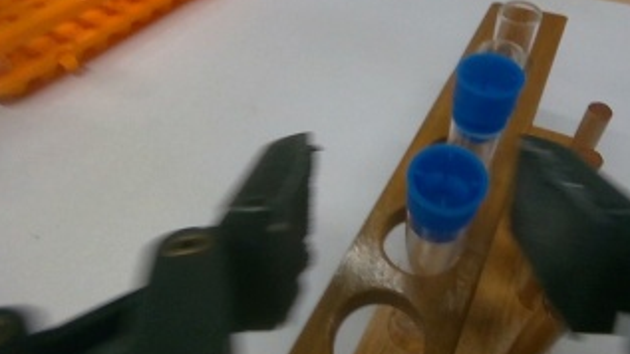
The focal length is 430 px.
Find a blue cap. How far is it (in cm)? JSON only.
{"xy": [448, 172], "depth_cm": 8.9}
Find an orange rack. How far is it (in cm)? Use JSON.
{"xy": [58, 0], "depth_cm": 30.5}
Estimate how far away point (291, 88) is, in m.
0.301
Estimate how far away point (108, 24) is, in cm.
33.5
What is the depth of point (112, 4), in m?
0.345
